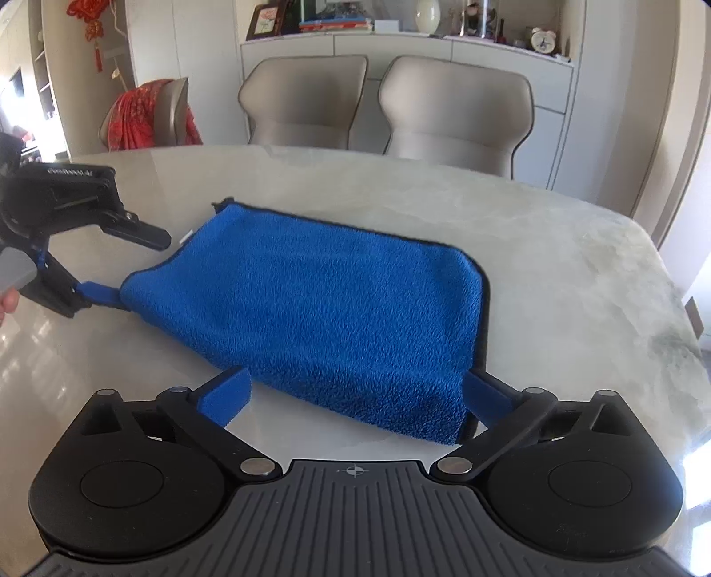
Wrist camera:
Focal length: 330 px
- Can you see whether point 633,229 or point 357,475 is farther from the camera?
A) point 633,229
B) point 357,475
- A) point 633,229
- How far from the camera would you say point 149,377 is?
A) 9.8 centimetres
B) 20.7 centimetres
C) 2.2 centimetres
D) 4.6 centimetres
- B) 20.7 centimetres
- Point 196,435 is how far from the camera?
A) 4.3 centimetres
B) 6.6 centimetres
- B) 6.6 centimetres
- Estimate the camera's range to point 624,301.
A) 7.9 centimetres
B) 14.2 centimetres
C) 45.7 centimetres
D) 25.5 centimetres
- D) 25.5 centimetres
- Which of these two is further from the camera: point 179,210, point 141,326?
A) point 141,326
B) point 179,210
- B) point 179,210
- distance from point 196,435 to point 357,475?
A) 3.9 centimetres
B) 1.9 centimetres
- A) 3.9 centimetres
